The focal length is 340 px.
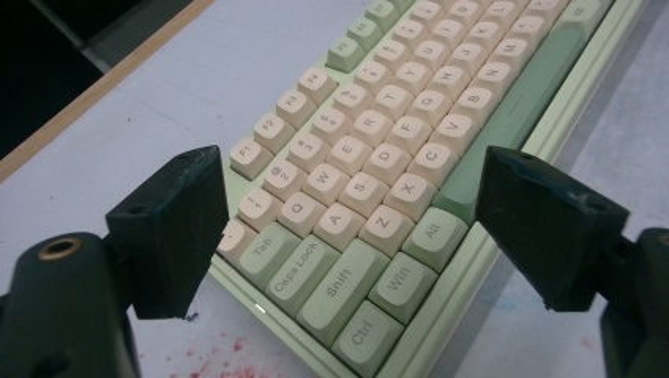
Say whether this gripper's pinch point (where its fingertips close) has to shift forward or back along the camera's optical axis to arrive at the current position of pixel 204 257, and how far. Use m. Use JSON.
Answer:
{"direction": "back", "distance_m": 0.019}

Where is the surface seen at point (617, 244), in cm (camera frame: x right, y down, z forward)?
(5.7, 1.1, 6.9)

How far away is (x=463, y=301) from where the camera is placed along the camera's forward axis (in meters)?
0.13

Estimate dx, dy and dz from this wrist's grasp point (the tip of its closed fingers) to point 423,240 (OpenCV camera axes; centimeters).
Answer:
(3.0, 2.4, 2.5)

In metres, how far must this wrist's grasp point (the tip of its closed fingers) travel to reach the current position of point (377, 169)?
0.05

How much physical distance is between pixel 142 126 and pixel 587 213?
1.053 ft

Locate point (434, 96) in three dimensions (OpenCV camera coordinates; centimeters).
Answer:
(4.9, -4.6, 16.8)

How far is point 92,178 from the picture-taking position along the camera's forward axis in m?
0.28

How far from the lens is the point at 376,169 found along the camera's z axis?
0.514 feet

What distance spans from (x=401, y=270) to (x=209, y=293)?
0.362ft

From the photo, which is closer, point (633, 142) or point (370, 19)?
point (633, 142)

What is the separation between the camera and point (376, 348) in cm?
11.8

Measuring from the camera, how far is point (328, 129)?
173mm

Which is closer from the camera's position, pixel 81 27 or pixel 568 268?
pixel 568 268

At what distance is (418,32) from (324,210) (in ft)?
0.39

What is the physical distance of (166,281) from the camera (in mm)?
72

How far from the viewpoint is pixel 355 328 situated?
0.12m

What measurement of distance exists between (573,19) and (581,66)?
28mm

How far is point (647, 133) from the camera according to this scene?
0.515ft

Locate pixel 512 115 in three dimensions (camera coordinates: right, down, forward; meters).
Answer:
(0.078, -0.033, 0.151)

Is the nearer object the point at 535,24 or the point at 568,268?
the point at 568,268

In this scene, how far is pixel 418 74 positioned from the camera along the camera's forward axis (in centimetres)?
18.0

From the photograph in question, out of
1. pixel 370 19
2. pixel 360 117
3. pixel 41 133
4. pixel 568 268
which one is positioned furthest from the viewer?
pixel 41 133

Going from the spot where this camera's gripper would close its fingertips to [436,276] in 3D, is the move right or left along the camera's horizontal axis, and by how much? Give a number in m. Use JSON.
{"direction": "right", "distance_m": 0.034}

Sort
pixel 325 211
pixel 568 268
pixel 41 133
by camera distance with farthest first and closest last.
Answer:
pixel 41 133 → pixel 325 211 → pixel 568 268

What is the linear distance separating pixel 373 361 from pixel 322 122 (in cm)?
11.3

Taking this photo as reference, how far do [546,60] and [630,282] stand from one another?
5.31 inches
